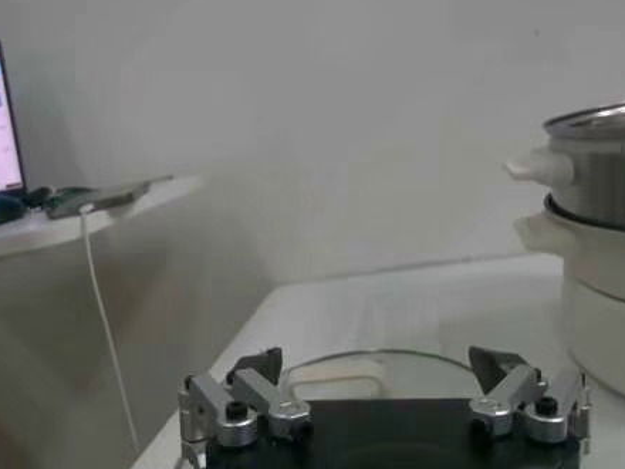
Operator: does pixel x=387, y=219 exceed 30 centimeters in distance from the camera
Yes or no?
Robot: Yes
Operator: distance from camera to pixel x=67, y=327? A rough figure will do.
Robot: About 95 centimeters
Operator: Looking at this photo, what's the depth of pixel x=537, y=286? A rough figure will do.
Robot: About 59 centimeters
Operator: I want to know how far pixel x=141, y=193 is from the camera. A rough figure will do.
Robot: About 54 centimeters
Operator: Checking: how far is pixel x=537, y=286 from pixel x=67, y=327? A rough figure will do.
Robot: About 86 centimeters
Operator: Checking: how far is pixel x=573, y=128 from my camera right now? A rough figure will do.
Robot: About 34 centimeters
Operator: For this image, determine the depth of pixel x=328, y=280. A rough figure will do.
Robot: About 78 centimeters
